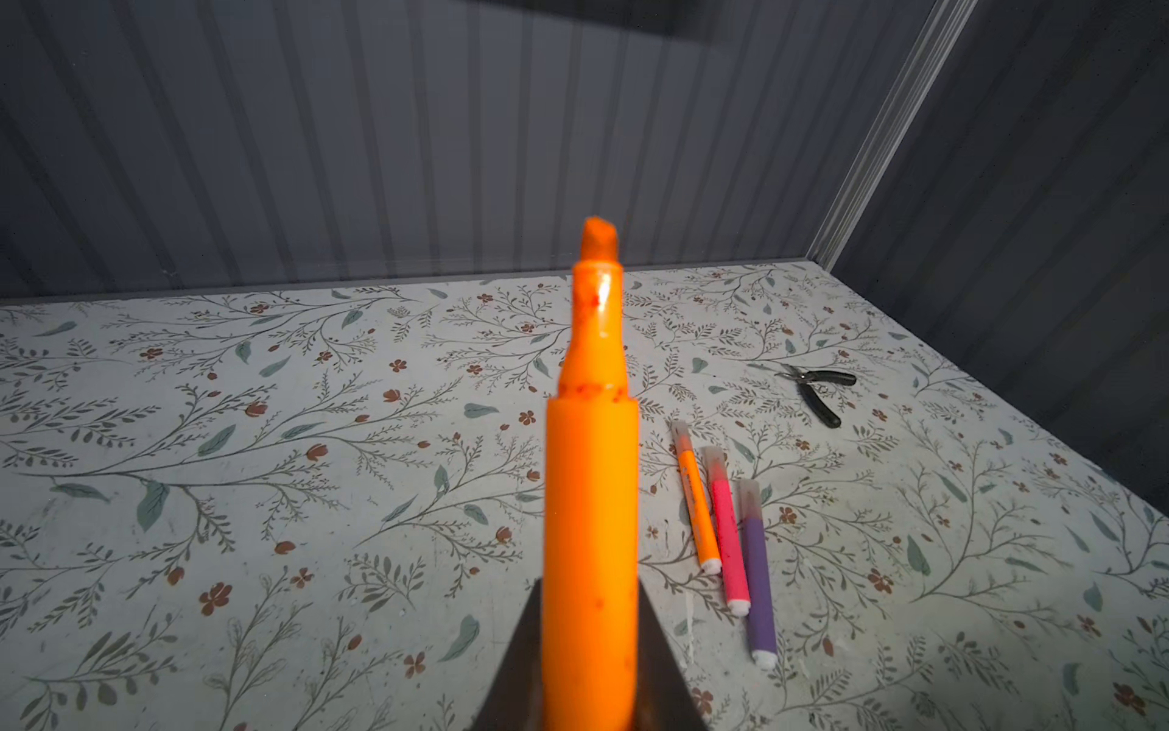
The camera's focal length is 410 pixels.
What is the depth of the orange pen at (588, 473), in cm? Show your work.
Real size ≈ 1.3 cm
Edge pixels: (546, 473), (638, 475)
Apparent size = √((638 - 546)² + (475 - 473)²) = 92 px
Depth = focal length · real size / apparent size = 410 · 1.3 / 92 = 5.8 cm
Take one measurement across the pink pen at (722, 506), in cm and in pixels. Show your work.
Real size ≈ 13.2 cm
Edge pixels: (712, 447), (741, 615)
Apparent size = √((741 - 712)² + (615 - 447)²) = 170 px
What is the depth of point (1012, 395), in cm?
56.8
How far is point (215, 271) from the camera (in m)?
0.478
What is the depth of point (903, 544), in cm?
34.8
